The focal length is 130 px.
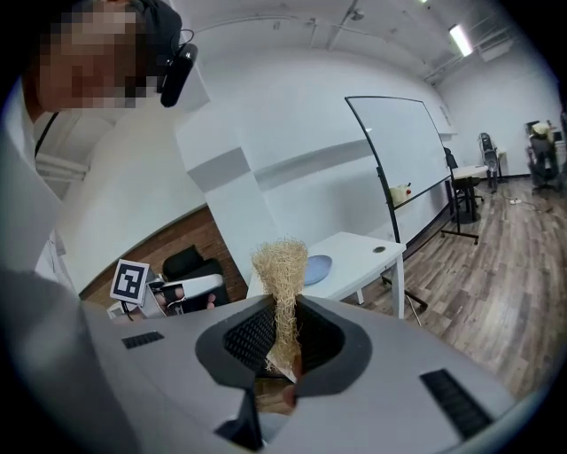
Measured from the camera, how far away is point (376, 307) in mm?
1018

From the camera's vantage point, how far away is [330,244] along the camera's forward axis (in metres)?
0.94

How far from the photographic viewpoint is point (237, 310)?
2.76 inches

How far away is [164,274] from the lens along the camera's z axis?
800mm

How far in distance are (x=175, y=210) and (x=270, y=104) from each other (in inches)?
51.80

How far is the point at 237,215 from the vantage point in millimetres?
1002

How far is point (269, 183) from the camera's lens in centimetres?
121.1

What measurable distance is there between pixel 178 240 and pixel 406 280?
7.849 feet

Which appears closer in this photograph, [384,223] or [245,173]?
[245,173]

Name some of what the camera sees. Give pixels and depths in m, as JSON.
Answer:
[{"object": "big whiteboard", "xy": [398, 145], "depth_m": 0.777}, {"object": "sponge", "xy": [281, 265], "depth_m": 0.096}]

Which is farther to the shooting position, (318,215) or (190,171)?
(318,215)

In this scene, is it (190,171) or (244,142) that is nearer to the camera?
(190,171)

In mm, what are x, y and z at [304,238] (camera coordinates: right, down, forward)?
(180, 116, 1276)

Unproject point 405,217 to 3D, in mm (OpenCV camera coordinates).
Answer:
(1579, -110, 1418)

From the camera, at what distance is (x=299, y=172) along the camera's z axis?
1.24m

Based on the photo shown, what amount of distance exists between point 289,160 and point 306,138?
0.863 ft

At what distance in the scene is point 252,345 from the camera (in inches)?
2.53

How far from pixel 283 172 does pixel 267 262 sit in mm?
1241
